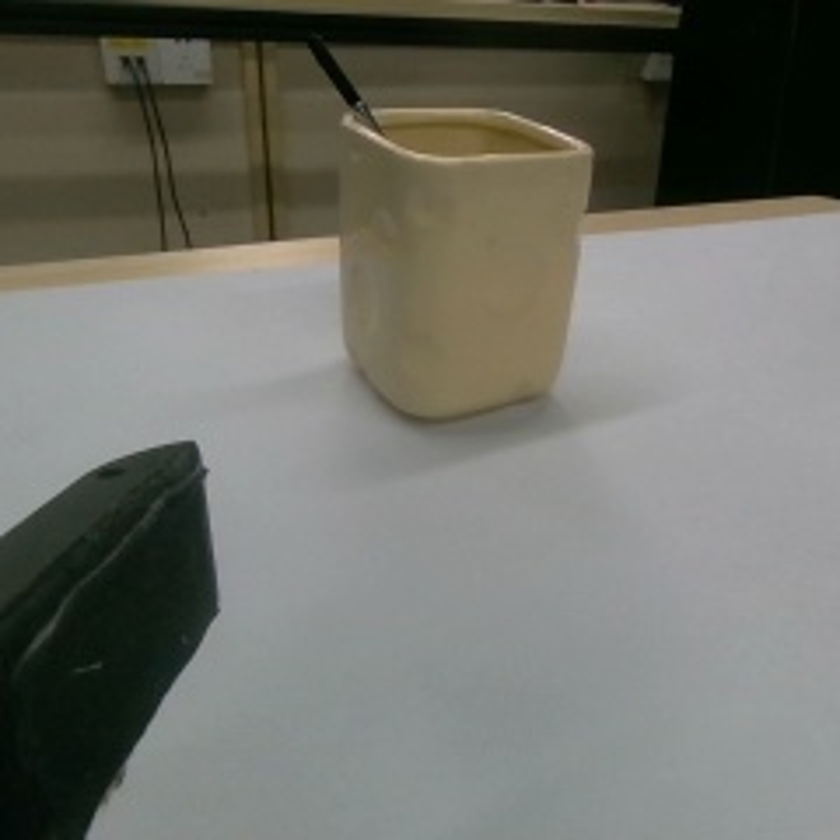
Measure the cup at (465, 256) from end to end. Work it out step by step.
True span ≈ 13.4 cm
Opposite edges: (465, 110), (465, 414)
Span in pixels = 414 − 110 = 304 px
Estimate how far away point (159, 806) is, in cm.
17.2
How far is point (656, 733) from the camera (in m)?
0.199
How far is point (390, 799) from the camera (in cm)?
17.8
